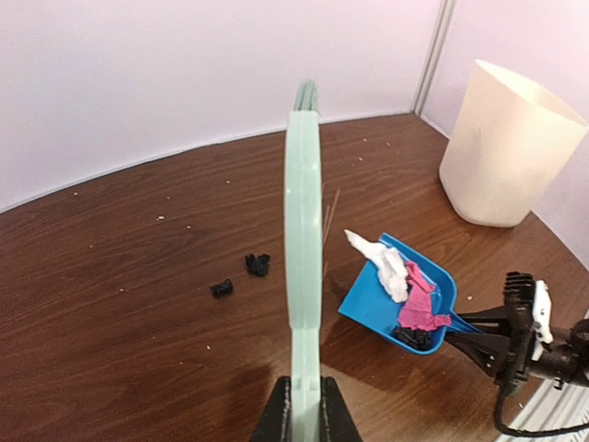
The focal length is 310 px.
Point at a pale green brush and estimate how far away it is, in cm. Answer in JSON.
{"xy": [304, 235], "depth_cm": 8.1}
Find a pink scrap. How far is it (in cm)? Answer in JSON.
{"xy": [416, 317], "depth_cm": 30.7}
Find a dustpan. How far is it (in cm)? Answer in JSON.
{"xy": [366, 304], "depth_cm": 31.3}
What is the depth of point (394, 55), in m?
0.709
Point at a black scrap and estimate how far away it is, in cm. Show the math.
Pixel: (259, 264)
Opposite edges: (246, 265), (269, 265)
Size in the image = 269 - 246 = 23 px
Real size ≈ 3.1 cm
Distance = focal length * real size / size in the image = 310 * 3.1 / 23 = 41.8 cm
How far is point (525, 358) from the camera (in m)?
0.224
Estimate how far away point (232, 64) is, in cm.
54.5
